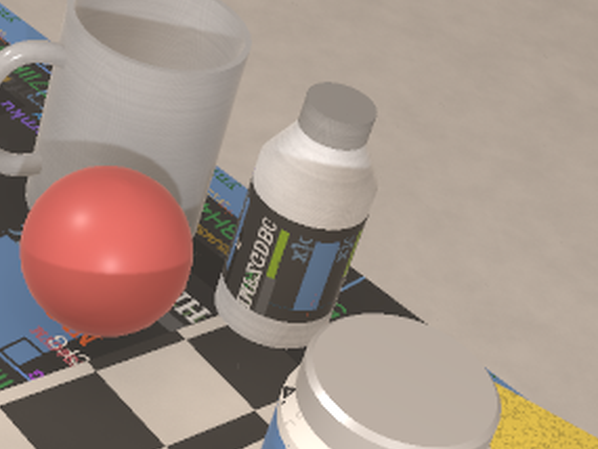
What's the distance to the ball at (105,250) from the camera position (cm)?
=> 66.9 cm
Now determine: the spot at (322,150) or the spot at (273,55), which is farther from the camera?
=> the spot at (273,55)
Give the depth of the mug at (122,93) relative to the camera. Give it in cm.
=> 71.1 cm
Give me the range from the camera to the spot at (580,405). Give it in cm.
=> 204.6 cm
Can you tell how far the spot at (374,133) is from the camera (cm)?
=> 241.4 cm
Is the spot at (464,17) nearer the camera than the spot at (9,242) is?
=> no
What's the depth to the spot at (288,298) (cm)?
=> 72.3 cm
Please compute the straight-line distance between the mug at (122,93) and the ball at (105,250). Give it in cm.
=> 7.7 cm
